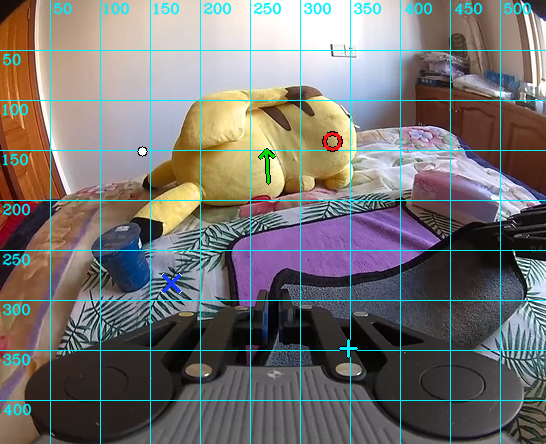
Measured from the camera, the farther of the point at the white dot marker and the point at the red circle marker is the point at the white dot marker.
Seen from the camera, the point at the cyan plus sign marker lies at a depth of 2.7 inches.
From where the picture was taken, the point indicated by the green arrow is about 17.8 inches away.
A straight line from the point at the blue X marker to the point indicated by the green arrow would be 11.5 inches long.
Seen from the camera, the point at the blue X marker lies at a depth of 11.3 inches.
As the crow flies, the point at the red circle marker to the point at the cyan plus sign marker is 18.4 inches.
